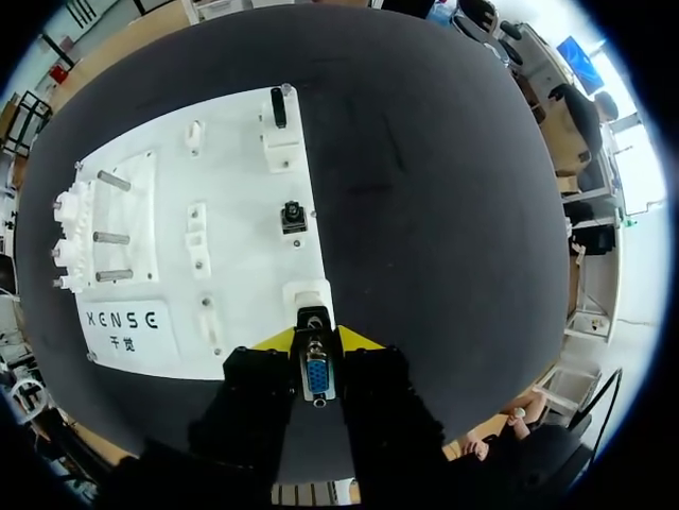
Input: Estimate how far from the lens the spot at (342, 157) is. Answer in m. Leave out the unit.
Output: 0.181
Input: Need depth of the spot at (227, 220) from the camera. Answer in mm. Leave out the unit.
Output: 160
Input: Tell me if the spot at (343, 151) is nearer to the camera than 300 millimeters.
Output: yes
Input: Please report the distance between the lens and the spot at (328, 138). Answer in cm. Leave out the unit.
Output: 18.0
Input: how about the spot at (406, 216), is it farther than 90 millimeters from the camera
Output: yes
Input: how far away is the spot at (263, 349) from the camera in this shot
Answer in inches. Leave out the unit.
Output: 3.3
